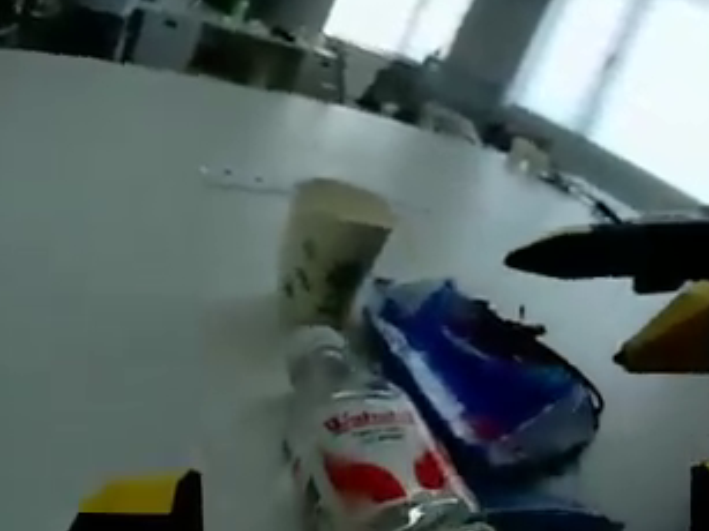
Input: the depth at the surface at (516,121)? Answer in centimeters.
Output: About 282.5 cm
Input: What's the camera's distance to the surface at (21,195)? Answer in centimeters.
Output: About 32.0 cm
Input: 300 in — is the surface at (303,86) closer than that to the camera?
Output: Yep
